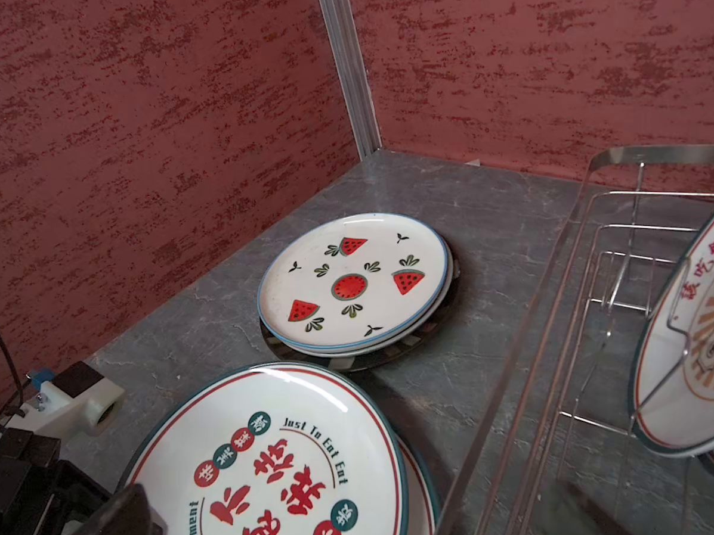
| the point at (426,451) depth from viewpoint | 12.1 inches |
| proximity winner the point at (394,254) vs the point at (693,259) | the point at (693,259) |
| the point at (441,494) depth from viewpoint | 11.1 inches |
| est. distance the point at (394,254) to the point at (187,463) | 11.0 inches |
